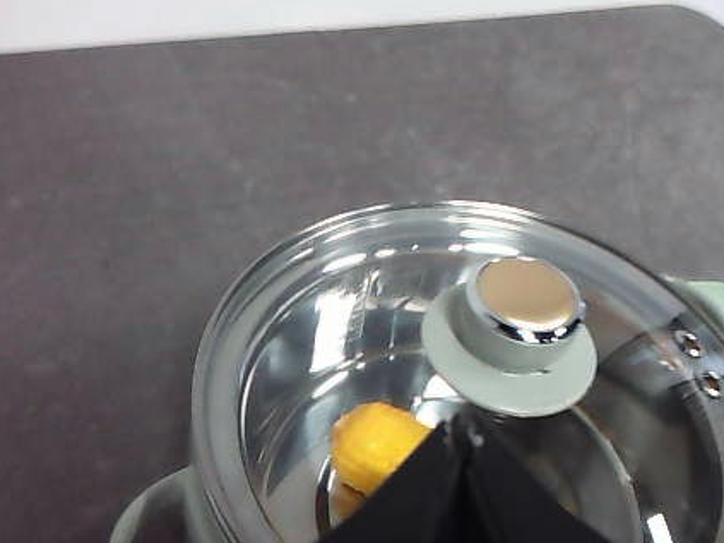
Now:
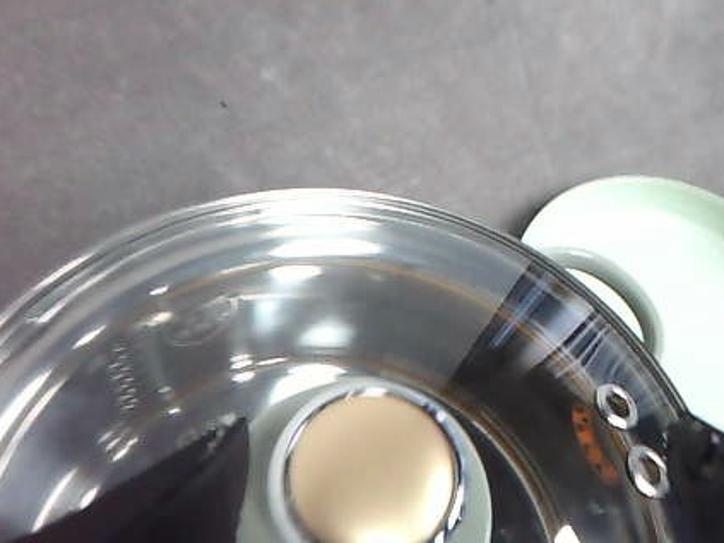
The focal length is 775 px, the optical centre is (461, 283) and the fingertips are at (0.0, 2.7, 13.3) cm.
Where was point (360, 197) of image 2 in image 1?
[520, 213]
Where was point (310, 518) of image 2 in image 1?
[491, 306]
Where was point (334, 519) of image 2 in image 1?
[503, 309]
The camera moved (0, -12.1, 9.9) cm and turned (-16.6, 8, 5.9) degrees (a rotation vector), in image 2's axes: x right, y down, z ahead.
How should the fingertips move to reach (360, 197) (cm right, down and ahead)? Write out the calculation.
Match in image 1: (520, 213)
Lens distortion: small
Corrected for the turn = (520, 213) rotated by (16.6, -8, -5.9) degrees = (391, -27)
Parallax in y = -27 - 197 = -224 px
Pixels from centre = -27 - 283 = -310 px
Depth = (focal length * move down - pixels from centre * move ahead) / parallax = (775 * (-12.1) - (-310) * 9.9) / (-224) = (-9377.5 - (-3069)) / (-224) = -6308.5 / (-224) = 28.2 cm
Right of the camera = (x - centre x) * depth / focal length = (360 - 461) * 28.2 / 775 = -3.7 cm
Down from the camera = (y - centre y) * depth / focal length = (197 - 283) * 28.2 / 775 = -3.1 cm
Offset = (right, down, depth) - fingertips = (-3.7, -3.1, 28.2) - (0.0, 2.7, 13.3) = (-3.7, -5.8, 14.9) cm
If I closed now, would that point be between the fingertips? no
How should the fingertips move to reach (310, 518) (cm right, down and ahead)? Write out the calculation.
Match in image 1: (491, 306)
Lens distortion: small
Corrected for the turn = (491, 306) rotated by (16.6, -8, -5.9) degrees = (371, 79)
Parallax in y = 79 - 518 = -439 px
Pixels from centre = 79 - 283 = -204 px
Depth = (focal length * move down - pixels from centre * move ahead) / parallax = (775 * (-12.1) - (-204) * 9.9) / (-439) = (-9377.5 - (-2019.6)) / (-439) = -7357.9 / (-439) = 16.8 cm
Right of the camera = (x - centre x) * depth / focal length = (310 - 461) * 16.8 / 775 = -3.3 cm
Down from the camera = (y - centre y) * depth / focal length = (518 - 283) * 16.8 / 775 = 5.1 cm
Offset = (right, down, depth) - fingertips = (-3.3, 5.1, 16.8) - (0.0, 2.7, 13.3) = (-3.3, 2.4, 3.5) cm
If I closed now, would that point be between the fingertips? no
